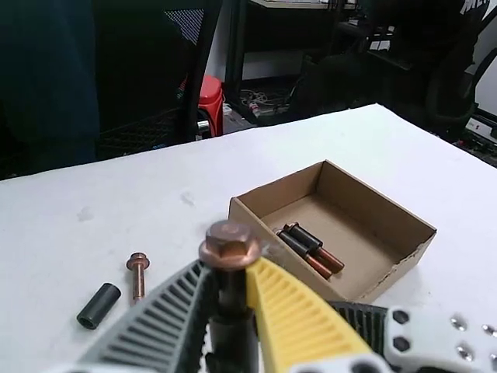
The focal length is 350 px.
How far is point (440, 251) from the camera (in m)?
0.494
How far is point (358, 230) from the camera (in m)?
0.498
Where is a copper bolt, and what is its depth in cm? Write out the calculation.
Pixel: (230, 248)
Edges: (205, 241), (260, 252)
Size in pixels = sqrt((260 - 205)^2 + (252 - 241)^2) = 56 px
True size ≈ 1.9 cm
Distance = focal length * true size / size in pixels = 350 * 1.9 / 56 = 11.9 cm
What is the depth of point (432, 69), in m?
1.632
